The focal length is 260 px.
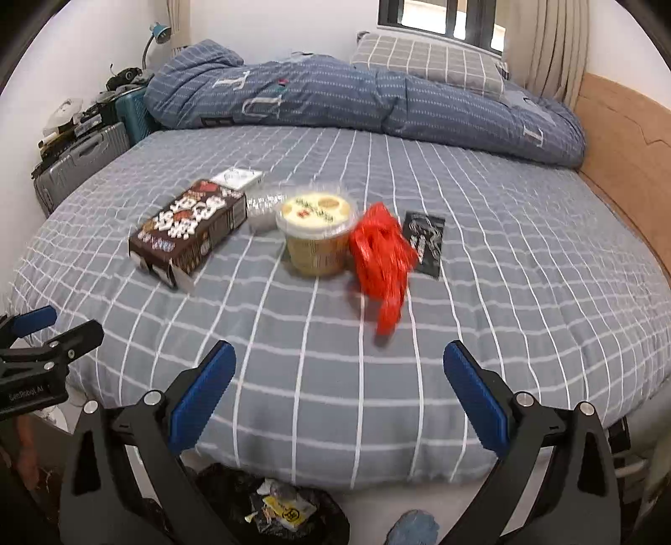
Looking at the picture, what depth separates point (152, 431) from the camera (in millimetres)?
46

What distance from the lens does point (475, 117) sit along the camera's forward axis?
0.65 m

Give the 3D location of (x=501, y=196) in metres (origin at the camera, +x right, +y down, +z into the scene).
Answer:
(0.359, -0.173, 0.484)

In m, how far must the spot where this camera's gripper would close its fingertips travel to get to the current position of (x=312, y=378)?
0.08

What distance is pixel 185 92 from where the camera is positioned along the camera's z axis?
699 mm

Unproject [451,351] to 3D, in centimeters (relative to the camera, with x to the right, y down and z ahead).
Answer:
(4.7, 3.4, 10.1)

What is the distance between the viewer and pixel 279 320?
0.771 feet

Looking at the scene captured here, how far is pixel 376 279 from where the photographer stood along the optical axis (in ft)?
0.67

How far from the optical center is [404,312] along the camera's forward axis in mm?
250

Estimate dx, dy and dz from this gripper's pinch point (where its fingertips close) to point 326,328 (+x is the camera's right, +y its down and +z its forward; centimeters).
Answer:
(-1.5, 1.4, 10.0)

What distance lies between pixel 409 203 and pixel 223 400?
0.38 m

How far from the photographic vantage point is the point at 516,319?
25.4cm

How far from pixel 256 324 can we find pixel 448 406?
187 mm

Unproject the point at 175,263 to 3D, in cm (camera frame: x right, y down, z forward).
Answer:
(-17.8, -1.0, 23.5)

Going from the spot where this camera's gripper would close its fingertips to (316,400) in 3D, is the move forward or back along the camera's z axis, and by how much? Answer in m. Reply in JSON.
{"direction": "forward", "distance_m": 0.053}

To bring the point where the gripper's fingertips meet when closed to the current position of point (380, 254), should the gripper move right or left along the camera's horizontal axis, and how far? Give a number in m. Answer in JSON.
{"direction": "right", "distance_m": 0.032}

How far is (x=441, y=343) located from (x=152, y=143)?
1118mm

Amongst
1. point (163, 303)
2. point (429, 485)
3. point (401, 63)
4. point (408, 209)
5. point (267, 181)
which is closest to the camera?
point (429, 485)

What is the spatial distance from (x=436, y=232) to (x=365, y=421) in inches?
10.58

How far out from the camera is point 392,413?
179 mm

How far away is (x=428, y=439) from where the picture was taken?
17.1cm

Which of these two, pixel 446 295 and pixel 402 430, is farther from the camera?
pixel 446 295

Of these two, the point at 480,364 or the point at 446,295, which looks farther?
the point at 446,295

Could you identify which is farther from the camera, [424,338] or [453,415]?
[424,338]

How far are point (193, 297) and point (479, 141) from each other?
914mm

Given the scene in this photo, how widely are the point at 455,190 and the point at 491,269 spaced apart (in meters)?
0.24

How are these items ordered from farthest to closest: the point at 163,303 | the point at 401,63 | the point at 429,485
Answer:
the point at 401,63 → the point at 163,303 → the point at 429,485
